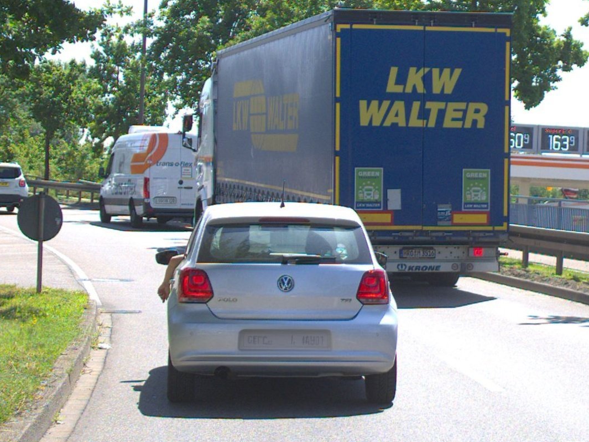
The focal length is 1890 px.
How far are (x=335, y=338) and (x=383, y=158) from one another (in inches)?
530

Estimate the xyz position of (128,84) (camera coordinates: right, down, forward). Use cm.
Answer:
(-634, -520, 7285)

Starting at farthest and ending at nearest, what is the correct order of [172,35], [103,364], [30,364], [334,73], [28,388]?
[172,35] → [334,73] → [103,364] → [30,364] → [28,388]

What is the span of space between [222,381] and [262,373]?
35cm

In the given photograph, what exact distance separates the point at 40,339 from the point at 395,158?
1027 cm

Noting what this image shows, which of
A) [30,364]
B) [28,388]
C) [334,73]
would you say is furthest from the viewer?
[334,73]

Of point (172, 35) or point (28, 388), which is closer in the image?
point (28, 388)

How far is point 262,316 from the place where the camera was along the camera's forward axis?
13028 millimetres

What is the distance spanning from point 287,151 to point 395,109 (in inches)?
245

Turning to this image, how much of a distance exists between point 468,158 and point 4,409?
15.4m

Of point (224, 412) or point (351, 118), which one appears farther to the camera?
point (351, 118)

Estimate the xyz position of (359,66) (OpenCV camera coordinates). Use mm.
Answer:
(902, -2124, 26170)

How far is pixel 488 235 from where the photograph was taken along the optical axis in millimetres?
26513

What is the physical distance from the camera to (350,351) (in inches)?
512

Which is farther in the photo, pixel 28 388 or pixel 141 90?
pixel 141 90

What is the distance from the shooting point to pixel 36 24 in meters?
21.4

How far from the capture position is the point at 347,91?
2640 cm

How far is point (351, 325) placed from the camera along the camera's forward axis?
1306 centimetres

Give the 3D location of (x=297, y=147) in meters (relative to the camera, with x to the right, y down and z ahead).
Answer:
(0.05, -1.19, 31.15)

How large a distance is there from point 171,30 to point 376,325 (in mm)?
46104

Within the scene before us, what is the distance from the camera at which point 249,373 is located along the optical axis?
42.7 feet

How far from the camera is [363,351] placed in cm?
1302

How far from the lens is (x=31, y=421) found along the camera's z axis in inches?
454
